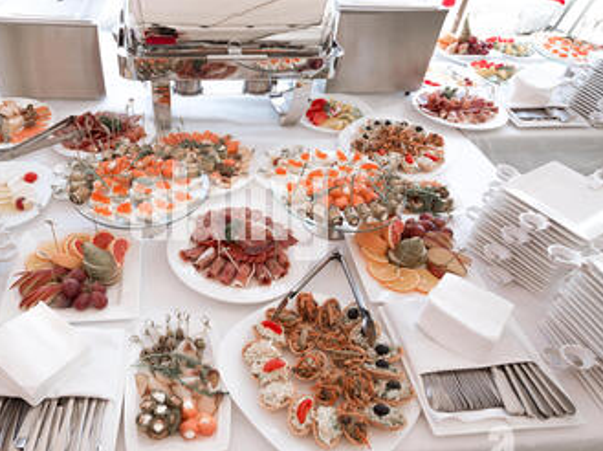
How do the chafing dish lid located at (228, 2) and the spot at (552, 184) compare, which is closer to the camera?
The spot at (552, 184)
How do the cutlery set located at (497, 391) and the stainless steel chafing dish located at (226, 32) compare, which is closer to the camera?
The cutlery set
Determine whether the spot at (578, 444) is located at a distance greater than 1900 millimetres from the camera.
No
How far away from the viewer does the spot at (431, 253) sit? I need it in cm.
120.4 centimetres
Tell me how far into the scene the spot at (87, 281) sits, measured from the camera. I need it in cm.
112.9 centimetres
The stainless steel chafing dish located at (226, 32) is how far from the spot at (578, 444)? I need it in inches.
46.6 inches
